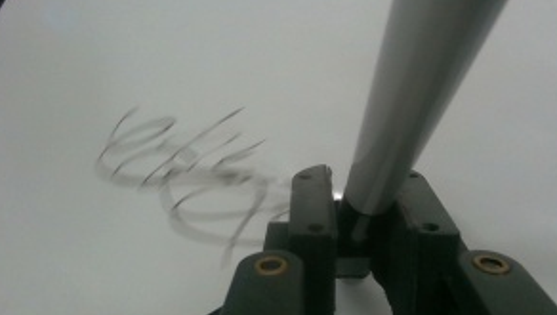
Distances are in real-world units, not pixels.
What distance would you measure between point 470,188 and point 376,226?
0.038m

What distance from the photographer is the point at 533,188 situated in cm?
10.2

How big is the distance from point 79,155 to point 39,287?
57mm

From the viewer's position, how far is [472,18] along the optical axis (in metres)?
0.041

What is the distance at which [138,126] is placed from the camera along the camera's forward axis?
0.592 feet

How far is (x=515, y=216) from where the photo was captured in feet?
0.333

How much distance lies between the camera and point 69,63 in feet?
0.726

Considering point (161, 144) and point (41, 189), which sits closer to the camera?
point (161, 144)

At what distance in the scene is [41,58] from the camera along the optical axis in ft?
0.774

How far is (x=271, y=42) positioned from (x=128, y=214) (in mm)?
86

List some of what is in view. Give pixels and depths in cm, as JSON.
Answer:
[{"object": "scribble", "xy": [191, 168], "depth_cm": 15.9}, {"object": "marker", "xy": [430, 63], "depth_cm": 4.8}]

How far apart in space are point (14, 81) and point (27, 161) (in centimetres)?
5.8

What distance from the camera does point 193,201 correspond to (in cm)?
15.3

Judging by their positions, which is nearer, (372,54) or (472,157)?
(472,157)

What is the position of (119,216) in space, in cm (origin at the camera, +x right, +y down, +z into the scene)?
(-6.2, 2.3, 16.8)

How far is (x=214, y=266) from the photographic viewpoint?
0.458 feet

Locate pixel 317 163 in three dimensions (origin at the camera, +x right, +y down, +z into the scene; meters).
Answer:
(0.013, 0.002, 0.134)

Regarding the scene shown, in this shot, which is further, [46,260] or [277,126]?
[46,260]
